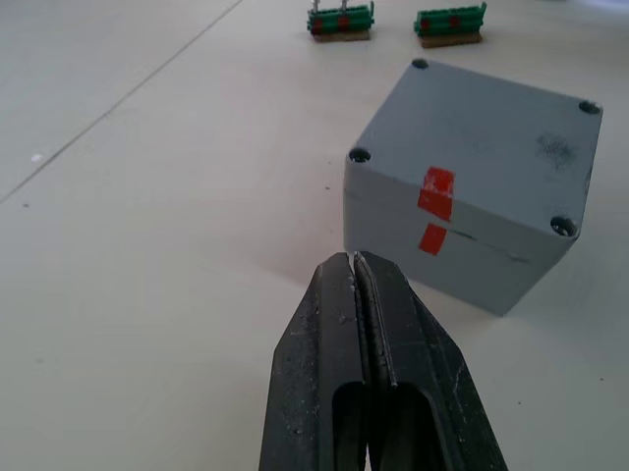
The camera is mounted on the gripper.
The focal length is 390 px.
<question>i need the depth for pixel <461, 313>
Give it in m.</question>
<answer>0.165 m.</answer>
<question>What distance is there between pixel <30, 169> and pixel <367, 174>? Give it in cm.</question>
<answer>20.9 cm.</answer>
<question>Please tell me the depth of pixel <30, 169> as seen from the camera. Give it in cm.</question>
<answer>22.8 cm.</answer>
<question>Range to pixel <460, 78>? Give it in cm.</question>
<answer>16.3 cm.</answer>
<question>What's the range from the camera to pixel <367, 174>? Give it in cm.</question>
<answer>13.2 cm.</answer>
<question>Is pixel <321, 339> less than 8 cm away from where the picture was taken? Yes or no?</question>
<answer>Yes.</answer>
